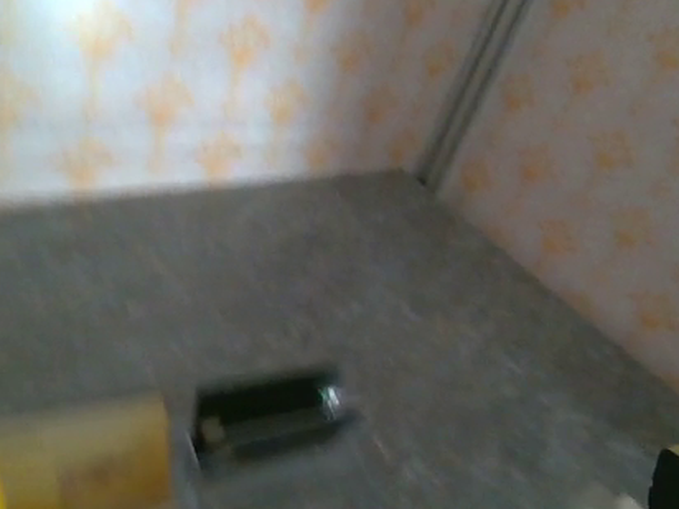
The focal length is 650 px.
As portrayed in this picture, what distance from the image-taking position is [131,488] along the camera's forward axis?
0.303 m

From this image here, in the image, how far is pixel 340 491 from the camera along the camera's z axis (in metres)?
0.438

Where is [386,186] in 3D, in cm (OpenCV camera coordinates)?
(6.0, -8.7, 83.7)

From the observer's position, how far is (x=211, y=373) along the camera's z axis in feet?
1.583

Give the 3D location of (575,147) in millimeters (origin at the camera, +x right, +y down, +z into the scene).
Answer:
(280, -127, 772)

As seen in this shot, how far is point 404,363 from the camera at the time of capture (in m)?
0.568

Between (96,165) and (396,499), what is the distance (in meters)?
0.397

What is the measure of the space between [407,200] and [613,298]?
27.0 cm

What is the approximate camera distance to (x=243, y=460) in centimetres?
34.2

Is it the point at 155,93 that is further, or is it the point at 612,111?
the point at 612,111

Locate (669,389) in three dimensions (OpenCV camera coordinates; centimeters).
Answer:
(34.0, 13.9, 67.5)

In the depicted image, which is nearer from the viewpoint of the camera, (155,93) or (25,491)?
(25,491)

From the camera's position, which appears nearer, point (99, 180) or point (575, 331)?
point (99, 180)

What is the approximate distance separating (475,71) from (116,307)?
1.816 ft

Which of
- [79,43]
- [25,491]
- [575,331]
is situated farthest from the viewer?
[575,331]

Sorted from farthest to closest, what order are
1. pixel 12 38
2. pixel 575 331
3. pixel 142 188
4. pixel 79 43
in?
pixel 575 331 > pixel 142 188 > pixel 79 43 > pixel 12 38

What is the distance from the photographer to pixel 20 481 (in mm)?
272

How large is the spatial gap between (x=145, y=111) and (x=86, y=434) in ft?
1.251

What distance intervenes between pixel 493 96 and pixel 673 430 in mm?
450

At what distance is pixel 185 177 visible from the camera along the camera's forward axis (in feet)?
2.210

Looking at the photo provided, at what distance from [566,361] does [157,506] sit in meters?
0.465

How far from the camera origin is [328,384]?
0.363 meters

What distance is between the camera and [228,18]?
592 mm
